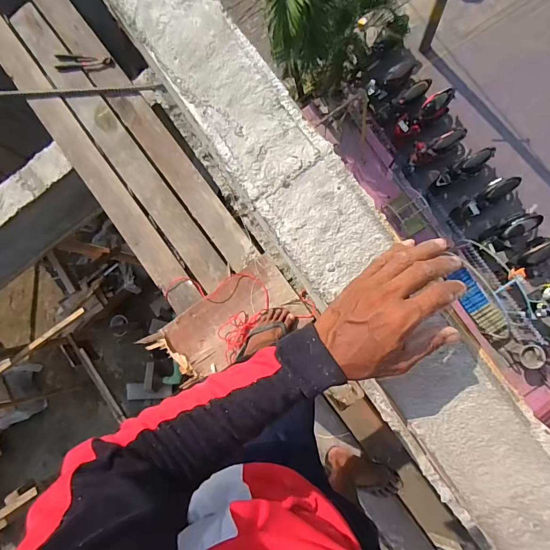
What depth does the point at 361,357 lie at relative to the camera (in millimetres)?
351

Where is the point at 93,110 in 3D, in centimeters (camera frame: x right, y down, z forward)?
(-66.5, -60.0, 138.3)

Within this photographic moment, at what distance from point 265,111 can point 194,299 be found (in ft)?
2.914

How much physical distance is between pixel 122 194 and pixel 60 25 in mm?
699

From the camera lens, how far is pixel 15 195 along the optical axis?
142.1 cm

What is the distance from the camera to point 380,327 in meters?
0.340

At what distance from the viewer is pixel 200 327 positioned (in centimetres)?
126.9

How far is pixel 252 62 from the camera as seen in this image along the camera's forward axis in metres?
0.494

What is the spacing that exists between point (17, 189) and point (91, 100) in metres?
0.439

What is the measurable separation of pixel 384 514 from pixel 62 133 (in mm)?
1695

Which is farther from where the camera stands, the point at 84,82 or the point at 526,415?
the point at 84,82

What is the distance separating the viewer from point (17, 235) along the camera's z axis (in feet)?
4.942

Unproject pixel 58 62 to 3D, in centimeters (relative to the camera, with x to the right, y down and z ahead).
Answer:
(-79.4, -78.0, 138.8)

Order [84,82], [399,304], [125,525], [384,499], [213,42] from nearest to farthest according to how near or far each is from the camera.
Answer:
[125,525], [399,304], [213,42], [384,499], [84,82]

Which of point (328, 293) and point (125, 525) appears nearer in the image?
point (125, 525)

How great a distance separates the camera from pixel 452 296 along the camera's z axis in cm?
35.0

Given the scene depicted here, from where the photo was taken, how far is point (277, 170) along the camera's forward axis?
483 millimetres

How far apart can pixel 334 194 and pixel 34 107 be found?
140.9cm

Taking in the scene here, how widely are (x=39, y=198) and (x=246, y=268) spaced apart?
2.859ft

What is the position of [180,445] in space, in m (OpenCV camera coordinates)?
(-0.086, 0.155, 0.343)

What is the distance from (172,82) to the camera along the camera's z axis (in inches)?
19.97

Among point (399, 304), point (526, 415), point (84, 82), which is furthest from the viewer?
point (84, 82)
